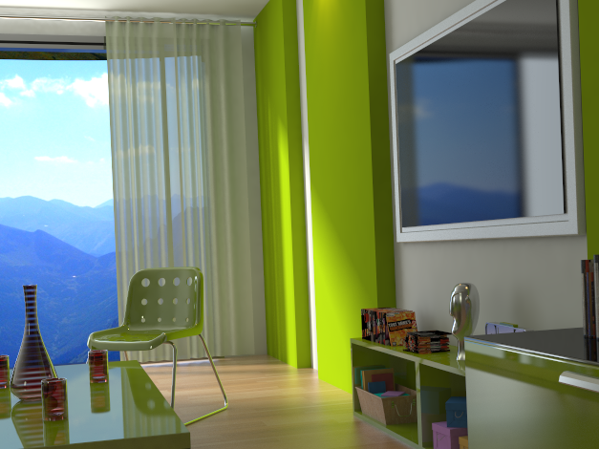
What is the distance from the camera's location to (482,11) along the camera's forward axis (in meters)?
3.32

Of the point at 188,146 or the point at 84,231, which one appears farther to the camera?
the point at 84,231

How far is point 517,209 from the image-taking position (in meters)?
3.09

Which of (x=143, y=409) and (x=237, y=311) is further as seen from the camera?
(x=237, y=311)

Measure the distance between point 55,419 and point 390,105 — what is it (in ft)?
8.08

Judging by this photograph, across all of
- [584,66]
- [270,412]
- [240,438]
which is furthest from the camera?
[270,412]

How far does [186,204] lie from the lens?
6.44 meters

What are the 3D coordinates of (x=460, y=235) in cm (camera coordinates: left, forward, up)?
(-67, 353, -5)

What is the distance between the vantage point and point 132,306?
15.0 ft

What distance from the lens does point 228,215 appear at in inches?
255

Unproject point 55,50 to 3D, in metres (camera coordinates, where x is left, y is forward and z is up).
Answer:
(1.83, 6.41, 1.30)

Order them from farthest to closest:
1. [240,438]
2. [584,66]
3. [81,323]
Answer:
[81,323] → [240,438] → [584,66]

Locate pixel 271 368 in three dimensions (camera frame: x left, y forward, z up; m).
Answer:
(0.19, 5.88, -1.00)

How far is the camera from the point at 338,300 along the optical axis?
489cm

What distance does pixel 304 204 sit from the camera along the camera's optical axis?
5869 millimetres

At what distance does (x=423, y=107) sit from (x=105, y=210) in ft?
30.2

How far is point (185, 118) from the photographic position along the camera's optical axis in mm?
6433

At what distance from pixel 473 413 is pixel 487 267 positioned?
1257 mm

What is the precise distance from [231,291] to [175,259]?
496 mm

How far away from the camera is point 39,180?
1221 cm

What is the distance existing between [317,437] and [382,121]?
1.63 m

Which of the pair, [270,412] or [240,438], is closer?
[240,438]

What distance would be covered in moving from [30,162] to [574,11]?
1056cm
